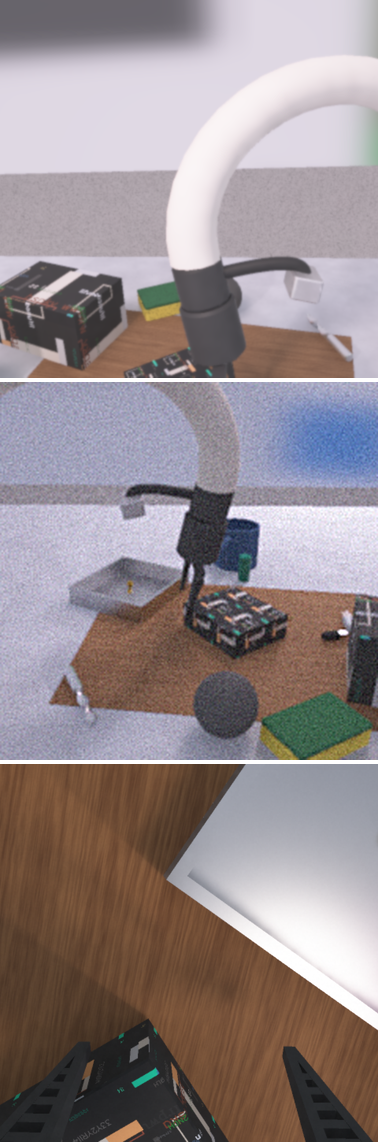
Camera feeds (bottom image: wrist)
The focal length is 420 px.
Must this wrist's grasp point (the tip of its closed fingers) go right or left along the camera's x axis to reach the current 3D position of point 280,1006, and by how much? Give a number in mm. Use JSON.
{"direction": "right", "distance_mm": 40}

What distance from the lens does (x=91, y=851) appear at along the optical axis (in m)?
0.16

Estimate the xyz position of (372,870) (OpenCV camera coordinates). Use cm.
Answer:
(7.4, -3.4, 16.9)

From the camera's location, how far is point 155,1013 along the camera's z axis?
17.7cm

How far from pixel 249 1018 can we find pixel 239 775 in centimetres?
9.8

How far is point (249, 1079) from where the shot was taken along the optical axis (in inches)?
7.41

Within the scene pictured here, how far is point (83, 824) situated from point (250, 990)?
9.4 centimetres

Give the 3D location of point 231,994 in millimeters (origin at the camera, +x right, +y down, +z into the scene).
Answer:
(18, 18, 178)

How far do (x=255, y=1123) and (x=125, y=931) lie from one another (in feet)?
0.35

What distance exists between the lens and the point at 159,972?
0.569ft

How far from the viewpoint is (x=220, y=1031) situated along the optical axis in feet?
0.60

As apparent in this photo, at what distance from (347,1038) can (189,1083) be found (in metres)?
0.07

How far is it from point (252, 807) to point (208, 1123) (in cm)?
12.8

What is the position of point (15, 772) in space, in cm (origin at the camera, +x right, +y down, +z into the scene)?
(-6.2, -6.5, 15.2)

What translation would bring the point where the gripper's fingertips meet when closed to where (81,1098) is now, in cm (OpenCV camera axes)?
(-3.6, 1.4, -0.9)

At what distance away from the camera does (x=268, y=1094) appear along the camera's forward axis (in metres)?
0.19

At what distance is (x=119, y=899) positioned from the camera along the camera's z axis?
0.542ft

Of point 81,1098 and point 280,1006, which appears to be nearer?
point 81,1098

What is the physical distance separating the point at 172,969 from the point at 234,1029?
0.04 m

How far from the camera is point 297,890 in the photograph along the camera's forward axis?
0.551ft

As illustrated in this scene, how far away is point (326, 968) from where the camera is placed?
0.18 metres
